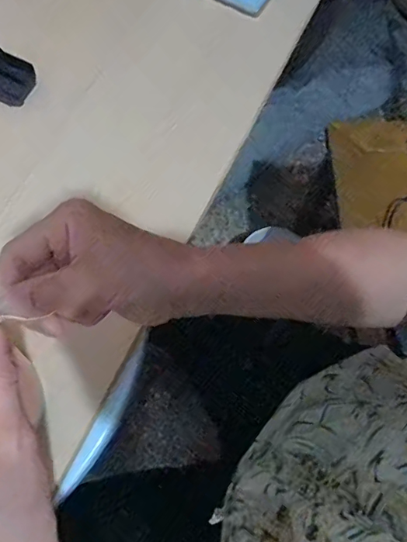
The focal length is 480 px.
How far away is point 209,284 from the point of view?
327 mm

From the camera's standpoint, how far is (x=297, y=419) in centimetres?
47.4

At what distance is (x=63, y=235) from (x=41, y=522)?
0.163m

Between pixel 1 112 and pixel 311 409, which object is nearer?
pixel 311 409

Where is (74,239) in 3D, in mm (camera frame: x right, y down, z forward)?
(-79, -19, 296)

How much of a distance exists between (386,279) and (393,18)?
56.60 inches

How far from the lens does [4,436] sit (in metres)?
0.260

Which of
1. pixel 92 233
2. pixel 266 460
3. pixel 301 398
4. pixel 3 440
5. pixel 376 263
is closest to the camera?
pixel 3 440

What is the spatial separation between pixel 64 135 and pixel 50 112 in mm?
35

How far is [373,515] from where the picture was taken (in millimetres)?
302

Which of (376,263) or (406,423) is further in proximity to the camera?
(376,263)

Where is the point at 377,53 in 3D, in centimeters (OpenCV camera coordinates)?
(52.4, -65.6, 144.3)

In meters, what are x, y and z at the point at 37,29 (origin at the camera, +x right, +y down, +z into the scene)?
(-0.326, -0.474, 0.951)

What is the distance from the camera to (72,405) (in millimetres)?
469

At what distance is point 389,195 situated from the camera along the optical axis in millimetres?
887

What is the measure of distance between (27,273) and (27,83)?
1.163 ft

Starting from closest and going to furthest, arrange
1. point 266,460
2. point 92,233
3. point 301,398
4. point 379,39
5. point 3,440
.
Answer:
point 3,440
point 92,233
point 266,460
point 301,398
point 379,39

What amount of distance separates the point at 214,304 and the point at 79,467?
0.235 meters

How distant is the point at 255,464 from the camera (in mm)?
448

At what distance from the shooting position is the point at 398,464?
1.006 ft

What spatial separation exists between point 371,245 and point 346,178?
0.578 m

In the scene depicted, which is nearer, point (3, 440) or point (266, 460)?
point (3, 440)

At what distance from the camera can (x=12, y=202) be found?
0.524 m
